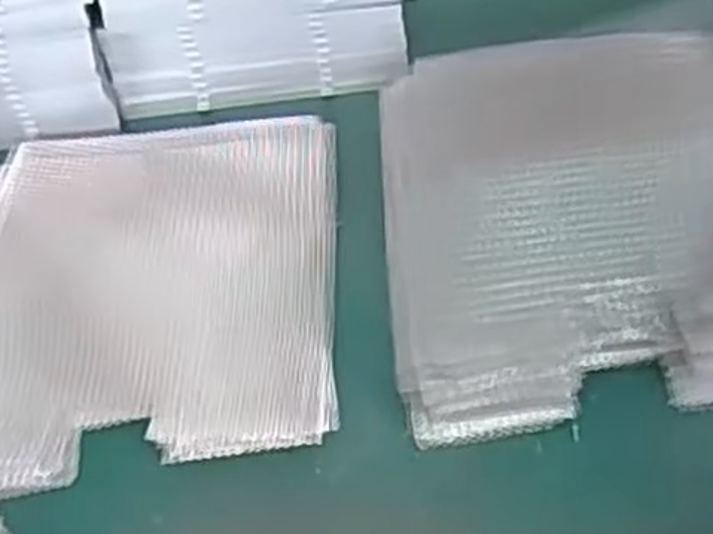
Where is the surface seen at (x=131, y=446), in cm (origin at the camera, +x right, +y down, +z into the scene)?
(-13.6, 11.0, 63.0)

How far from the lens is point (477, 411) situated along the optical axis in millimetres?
604

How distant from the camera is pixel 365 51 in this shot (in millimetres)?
884

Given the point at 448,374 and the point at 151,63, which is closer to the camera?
the point at 448,374

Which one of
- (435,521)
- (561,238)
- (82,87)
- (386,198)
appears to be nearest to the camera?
(435,521)

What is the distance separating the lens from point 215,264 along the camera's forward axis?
713 mm

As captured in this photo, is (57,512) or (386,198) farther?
(386,198)

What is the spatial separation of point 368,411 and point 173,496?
12.8 cm

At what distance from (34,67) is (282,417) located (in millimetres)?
381

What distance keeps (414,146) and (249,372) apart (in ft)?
0.759

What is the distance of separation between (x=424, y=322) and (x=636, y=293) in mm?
131

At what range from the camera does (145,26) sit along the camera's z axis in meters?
0.842

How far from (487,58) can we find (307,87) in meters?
0.185

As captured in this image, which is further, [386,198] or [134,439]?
[386,198]

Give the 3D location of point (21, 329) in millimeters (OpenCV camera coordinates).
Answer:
(-220, 41, 687)

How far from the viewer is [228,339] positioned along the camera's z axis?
0.665 m

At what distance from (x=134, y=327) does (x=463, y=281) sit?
21.7cm

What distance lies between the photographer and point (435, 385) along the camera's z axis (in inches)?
23.90

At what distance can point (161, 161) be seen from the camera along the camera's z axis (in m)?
0.802

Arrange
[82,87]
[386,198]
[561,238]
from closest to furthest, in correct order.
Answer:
[561,238], [386,198], [82,87]

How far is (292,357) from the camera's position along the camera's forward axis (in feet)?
2.156

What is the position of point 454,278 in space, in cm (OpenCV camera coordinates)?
(6.3, 0.8, 65.8)

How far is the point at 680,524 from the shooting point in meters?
0.565
